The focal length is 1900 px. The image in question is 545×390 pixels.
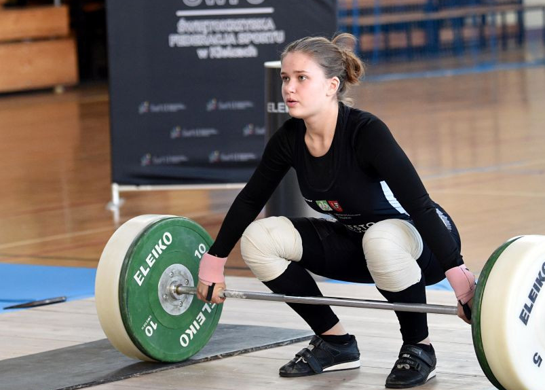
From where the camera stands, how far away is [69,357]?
499 cm

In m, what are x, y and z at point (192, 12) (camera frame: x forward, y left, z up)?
(8.41, 0.35, 0.81)

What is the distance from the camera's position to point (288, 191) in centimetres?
688

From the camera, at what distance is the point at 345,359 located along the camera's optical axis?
4697 mm

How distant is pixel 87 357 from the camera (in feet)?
16.4

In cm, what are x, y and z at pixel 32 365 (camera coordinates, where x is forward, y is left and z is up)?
(488, 62, -44)

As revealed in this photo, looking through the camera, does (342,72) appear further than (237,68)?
No

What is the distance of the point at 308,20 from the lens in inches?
323

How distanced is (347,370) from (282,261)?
340mm

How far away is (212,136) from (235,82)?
28cm

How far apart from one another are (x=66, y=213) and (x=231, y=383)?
4.49 meters

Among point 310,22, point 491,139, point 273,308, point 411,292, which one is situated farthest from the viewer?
point 491,139

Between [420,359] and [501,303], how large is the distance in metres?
0.65

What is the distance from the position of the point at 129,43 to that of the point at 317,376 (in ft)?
13.5

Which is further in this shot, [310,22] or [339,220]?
[310,22]

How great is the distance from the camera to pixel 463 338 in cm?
511

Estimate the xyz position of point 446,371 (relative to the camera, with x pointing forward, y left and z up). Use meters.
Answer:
(4.60, -0.42, -0.43)

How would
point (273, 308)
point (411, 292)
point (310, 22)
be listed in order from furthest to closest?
point (310, 22) → point (273, 308) → point (411, 292)

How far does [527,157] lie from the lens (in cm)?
1058

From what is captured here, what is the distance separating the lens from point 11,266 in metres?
7.17

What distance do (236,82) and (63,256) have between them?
1.49m

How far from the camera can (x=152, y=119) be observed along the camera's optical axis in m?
8.62

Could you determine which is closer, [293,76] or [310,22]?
[293,76]
